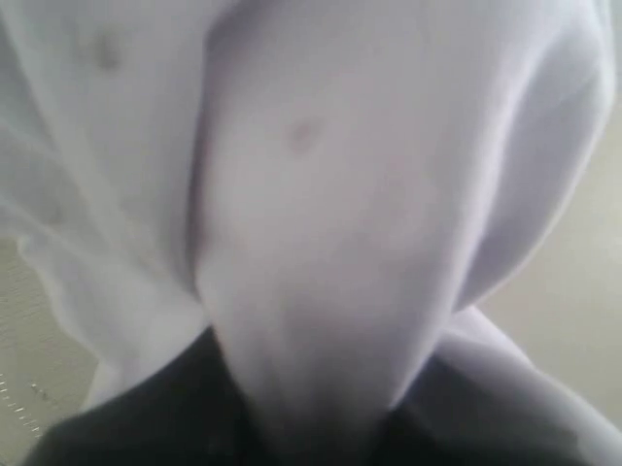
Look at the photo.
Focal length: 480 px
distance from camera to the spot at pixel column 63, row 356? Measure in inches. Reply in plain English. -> The estimated depth of the spot at pixel column 63, row 356 from the camera is 16.0 inches.
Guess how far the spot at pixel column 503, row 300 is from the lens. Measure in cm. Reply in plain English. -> The z-distance from the camera to the spot at pixel column 503, row 300 is 53.0 centimetres.
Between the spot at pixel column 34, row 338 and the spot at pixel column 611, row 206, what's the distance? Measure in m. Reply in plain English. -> The segment joining the spot at pixel column 34, row 338 and the spot at pixel column 611, row 206 has a length of 0.657 metres.
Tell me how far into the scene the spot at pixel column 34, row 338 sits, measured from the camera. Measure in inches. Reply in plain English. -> The spot at pixel column 34, row 338 has a depth from the camera of 16.0 inches.
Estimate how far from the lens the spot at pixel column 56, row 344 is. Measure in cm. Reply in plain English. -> The estimated depth of the spot at pixel column 56, row 344 from the camera is 40.7 centimetres.
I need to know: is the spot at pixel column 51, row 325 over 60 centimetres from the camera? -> Nope.
